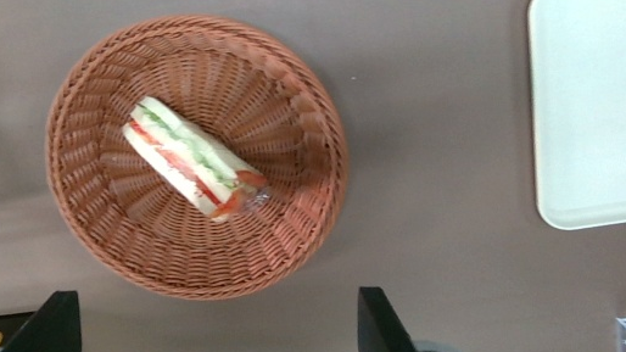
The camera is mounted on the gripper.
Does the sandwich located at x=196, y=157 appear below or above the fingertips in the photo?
Above
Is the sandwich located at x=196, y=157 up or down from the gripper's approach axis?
Down
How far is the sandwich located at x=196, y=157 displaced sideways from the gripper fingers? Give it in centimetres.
Left by 3.7 centimetres
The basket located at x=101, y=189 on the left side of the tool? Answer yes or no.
Yes
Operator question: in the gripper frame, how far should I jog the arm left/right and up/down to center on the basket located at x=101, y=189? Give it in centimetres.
Left by 14.5 centimetres, then down by 7.5 centimetres
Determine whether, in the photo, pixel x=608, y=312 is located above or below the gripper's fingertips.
Below
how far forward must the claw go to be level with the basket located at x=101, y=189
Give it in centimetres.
33.3 centimetres
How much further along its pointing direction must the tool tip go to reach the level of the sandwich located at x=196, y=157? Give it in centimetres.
27.8 centimetres
